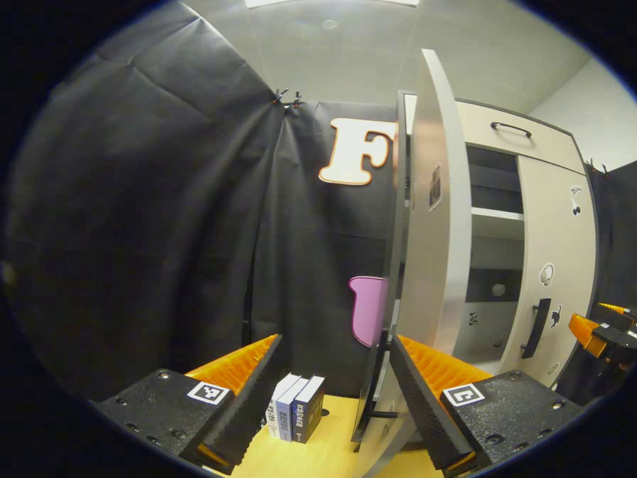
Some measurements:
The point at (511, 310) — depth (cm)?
47.6 centimetres.
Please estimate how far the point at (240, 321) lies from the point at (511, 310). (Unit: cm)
81.1 centimetres.
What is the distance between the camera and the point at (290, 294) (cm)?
65.9 centimetres.
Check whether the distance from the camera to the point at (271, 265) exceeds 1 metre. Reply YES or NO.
NO.
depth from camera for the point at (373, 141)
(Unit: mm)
640 millimetres.
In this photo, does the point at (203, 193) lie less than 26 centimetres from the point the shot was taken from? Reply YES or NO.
NO.
